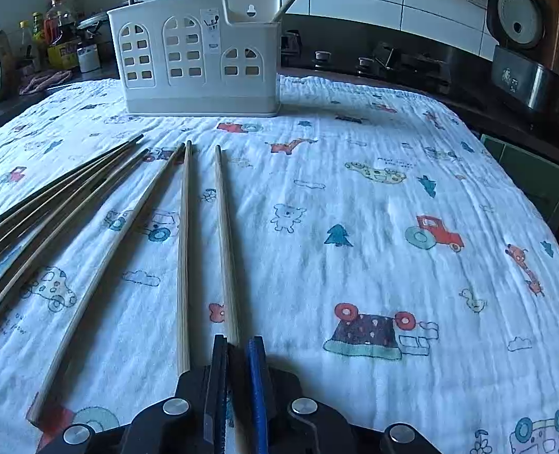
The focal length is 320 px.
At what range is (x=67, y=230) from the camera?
176mm

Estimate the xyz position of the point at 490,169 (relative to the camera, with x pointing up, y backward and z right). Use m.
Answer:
(0.072, -0.305, 0.244)

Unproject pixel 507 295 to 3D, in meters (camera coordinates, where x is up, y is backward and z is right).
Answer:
(-0.036, -0.159, 0.145)

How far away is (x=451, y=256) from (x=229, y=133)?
0.217 meters

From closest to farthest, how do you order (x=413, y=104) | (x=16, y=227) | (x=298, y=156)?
1. (x=16, y=227)
2. (x=298, y=156)
3. (x=413, y=104)

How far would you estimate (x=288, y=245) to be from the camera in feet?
0.579

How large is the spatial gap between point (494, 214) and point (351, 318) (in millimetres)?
182

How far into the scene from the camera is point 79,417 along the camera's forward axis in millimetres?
90

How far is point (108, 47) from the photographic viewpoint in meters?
0.877

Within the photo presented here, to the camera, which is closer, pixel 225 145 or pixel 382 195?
pixel 382 195

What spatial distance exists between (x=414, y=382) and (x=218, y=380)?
3.35 inches

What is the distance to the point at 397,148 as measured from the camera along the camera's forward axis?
0.986 feet

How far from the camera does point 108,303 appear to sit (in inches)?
5.36

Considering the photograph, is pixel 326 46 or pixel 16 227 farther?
pixel 326 46

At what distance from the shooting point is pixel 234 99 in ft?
1.082

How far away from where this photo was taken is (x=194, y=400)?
76 mm

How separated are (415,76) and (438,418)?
2.894 feet
